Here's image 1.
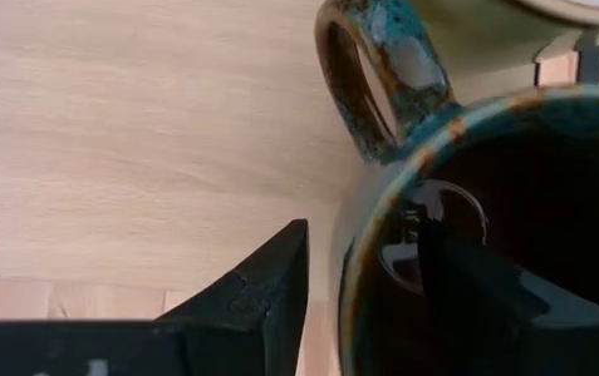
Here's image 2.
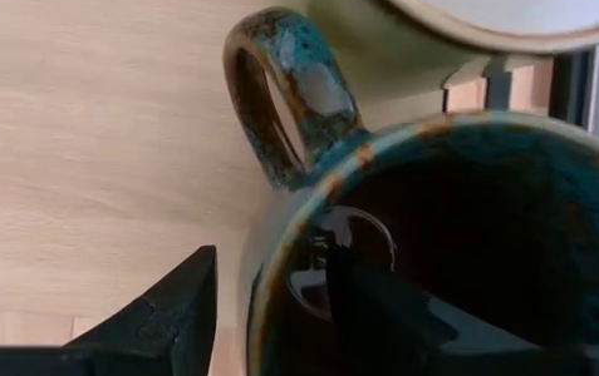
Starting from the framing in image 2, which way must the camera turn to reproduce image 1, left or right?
left
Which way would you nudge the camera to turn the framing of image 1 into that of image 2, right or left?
right
